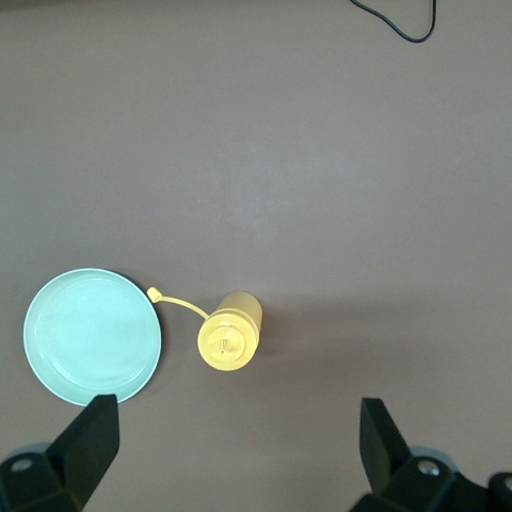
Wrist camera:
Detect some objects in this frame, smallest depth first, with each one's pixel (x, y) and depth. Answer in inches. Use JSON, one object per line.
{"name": "yellow bottle", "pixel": [228, 337], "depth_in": 16.6}
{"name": "light blue plate", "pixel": [89, 333], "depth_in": 23.5}

